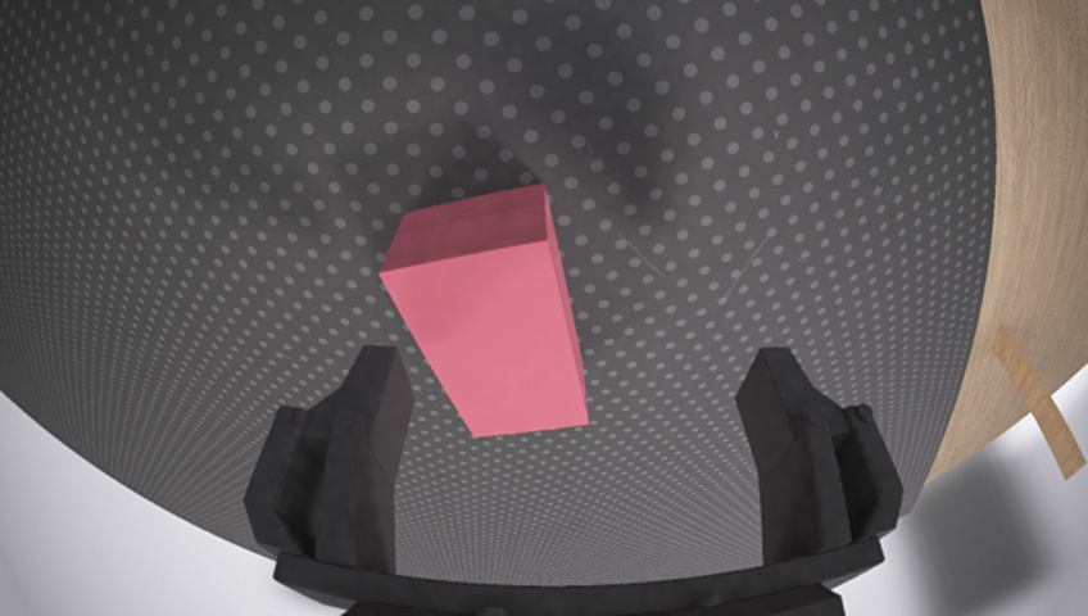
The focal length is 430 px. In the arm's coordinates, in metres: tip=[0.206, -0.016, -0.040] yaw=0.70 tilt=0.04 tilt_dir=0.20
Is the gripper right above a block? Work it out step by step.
Block: pixel (492, 309)
Going straight down, the gripper lands at: (570, 276)
Gap right in the picture ≈ -0.022 m
Gap up in the picture ≈ 0.012 m (measured in the arm's xy plane; from this camera angle, the point appears below the landing spot)
Picture right, in the arm's axes = (cos(yaw), sin(yaw)) = (cos(0.70), sin(0.70)) = (0.765, 0.644)
Picture up, in the arm's axes = (-sin(yaw), cos(yaw)) = (-0.644, 0.765)
Move = gap right × picture right + gap up × picture up = -0.022 × (0.765, 0.644) + 0.012 × (-0.644, 0.765) = (-0.025, -0.005) m
Goal = tip + move = (0.206, -0.016) + (-0.025, -0.005) = (0.181, -0.021) m
Length of the move = √((-0.025)² + (-0.005)²) = 0.025 m
Lined up (within 0.02 m)? 0.025 ≥ 0.02, so no
